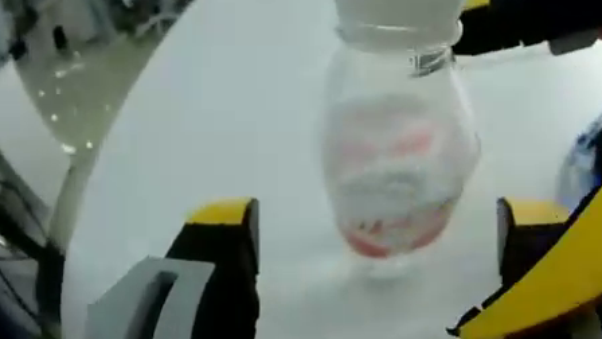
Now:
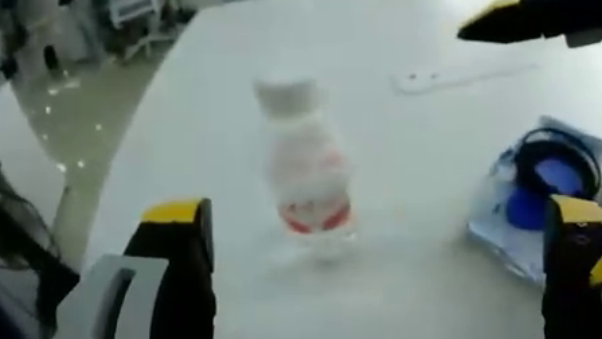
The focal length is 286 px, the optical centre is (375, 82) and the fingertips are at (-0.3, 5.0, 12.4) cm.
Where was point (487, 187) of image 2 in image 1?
[568, 178]
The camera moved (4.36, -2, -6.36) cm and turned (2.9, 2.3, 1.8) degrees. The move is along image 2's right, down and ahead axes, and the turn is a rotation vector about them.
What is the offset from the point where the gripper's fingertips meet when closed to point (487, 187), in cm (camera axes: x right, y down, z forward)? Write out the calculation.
Same point in image 1: (568, 178)
Lens distortion: too large to triangulate
Depth: about 26.5 cm
Right of the camera: about 11.6 cm
Down from the camera: about 10.8 cm
From the fingertips = (right, down, depth) - fingertips = (11.6, 10.8, 26.5) - (-0.3, 5.0, 12.4) = (11.9, 5.8, 14.1) cm
Between the fingers? no
